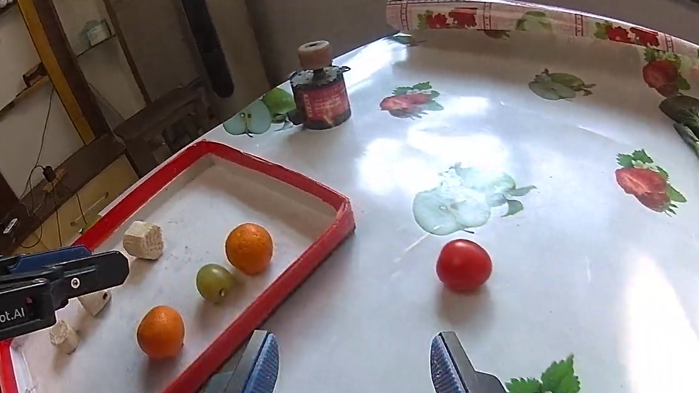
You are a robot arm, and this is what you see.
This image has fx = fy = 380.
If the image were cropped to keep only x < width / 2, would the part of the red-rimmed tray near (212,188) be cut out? no
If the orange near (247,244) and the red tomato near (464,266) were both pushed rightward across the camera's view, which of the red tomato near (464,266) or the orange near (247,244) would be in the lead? the red tomato
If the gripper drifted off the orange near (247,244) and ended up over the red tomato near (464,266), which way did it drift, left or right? right
